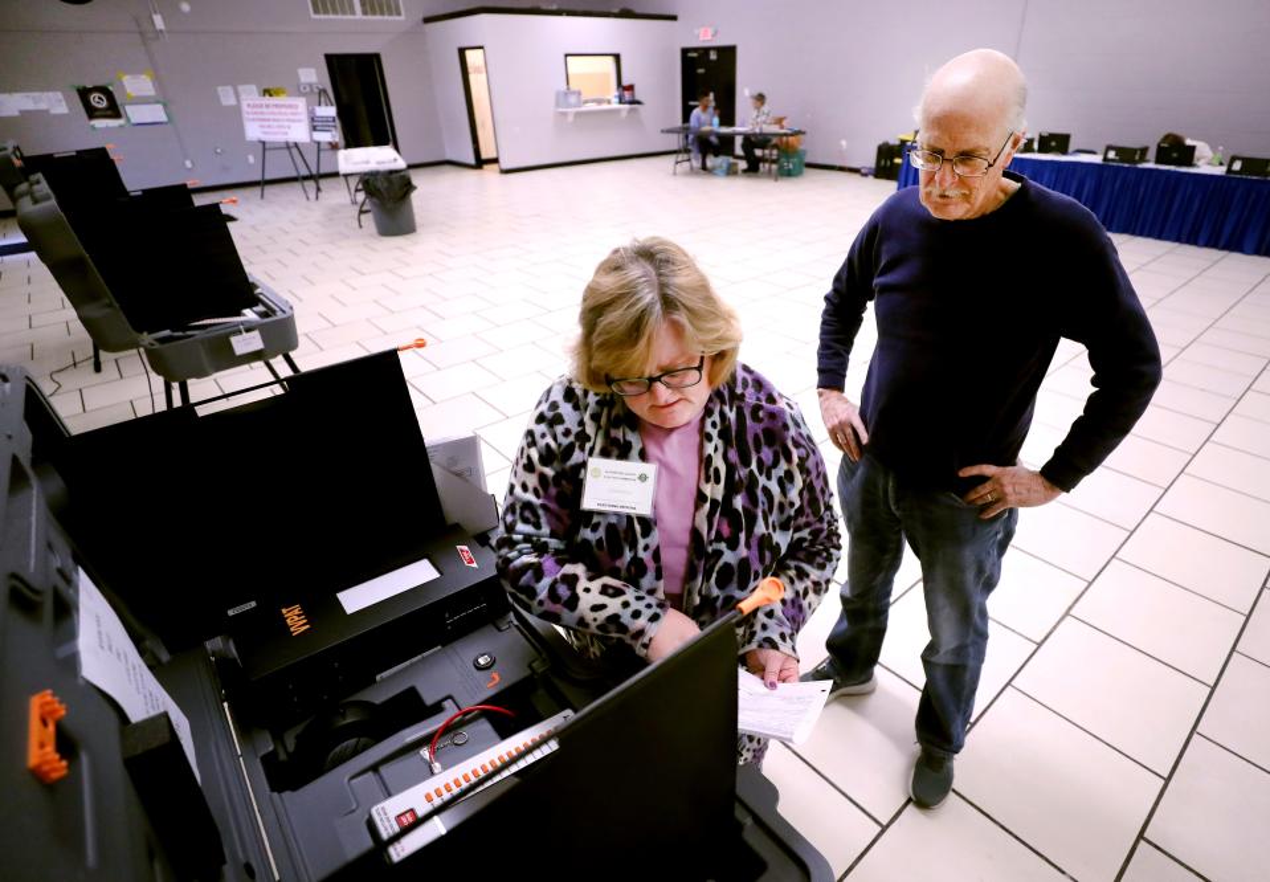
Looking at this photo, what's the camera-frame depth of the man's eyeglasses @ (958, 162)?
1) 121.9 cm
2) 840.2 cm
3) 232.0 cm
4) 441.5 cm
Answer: 1
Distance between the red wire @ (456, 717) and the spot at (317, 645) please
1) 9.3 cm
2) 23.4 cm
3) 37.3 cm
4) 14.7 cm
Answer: 2
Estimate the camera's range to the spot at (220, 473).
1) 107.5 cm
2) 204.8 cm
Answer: 1
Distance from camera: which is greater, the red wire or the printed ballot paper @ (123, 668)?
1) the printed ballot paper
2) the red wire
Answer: 2
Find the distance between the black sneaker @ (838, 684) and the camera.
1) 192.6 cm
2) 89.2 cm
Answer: 1
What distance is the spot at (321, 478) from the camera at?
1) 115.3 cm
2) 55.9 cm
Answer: 1
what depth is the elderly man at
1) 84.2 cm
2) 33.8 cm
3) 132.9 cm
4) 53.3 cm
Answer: 3
